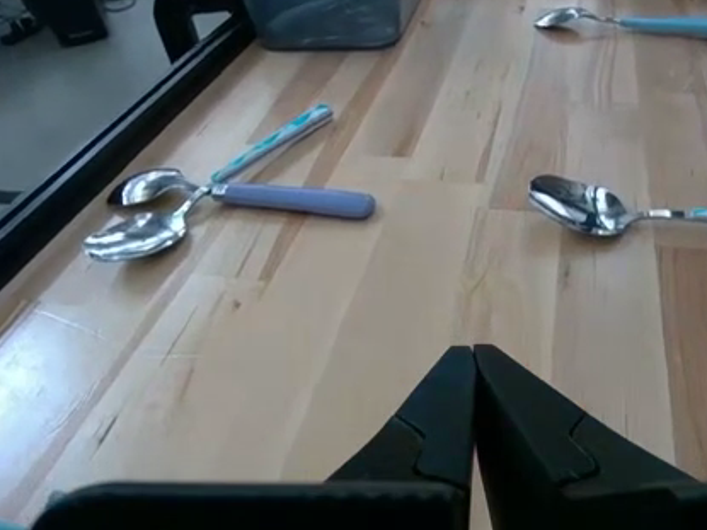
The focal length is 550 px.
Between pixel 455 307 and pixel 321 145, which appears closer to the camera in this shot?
pixel 455 307

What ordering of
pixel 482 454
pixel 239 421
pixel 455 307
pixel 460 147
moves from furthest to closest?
1. pixel 460 147
2. pixel 455 307
3. pixel 239 421
4. pixel 482 454

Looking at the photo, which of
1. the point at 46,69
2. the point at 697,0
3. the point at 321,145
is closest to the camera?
the point at 321,145

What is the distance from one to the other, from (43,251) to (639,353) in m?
0.308

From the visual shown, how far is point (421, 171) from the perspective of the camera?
0.321 m

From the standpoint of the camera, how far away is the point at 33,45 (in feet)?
11.011

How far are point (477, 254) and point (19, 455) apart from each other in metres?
0.206

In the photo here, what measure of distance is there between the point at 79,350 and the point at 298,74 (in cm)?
27.3

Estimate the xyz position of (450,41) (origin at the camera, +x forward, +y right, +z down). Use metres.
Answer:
(0.448, 0.080, -0.183)

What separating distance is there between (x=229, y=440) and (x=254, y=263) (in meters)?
0.099

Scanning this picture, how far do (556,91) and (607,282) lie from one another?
183 millimetres

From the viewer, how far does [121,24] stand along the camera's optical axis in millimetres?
3424

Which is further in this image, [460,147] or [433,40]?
[433,40]

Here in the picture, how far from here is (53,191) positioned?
338 mm

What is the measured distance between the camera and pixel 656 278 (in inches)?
9.09

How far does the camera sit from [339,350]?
23.6 cm

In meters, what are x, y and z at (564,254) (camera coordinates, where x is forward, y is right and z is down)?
(0.252, 0.100, -0.005)

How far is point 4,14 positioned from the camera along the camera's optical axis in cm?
357.0

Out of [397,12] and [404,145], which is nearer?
[404,145]

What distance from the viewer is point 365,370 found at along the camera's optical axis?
0.740 feet

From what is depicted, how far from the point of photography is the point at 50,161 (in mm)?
2332

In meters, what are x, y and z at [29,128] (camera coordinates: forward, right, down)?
(2.586, -1.384, -0.588)

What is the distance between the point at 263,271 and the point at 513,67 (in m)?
0.250
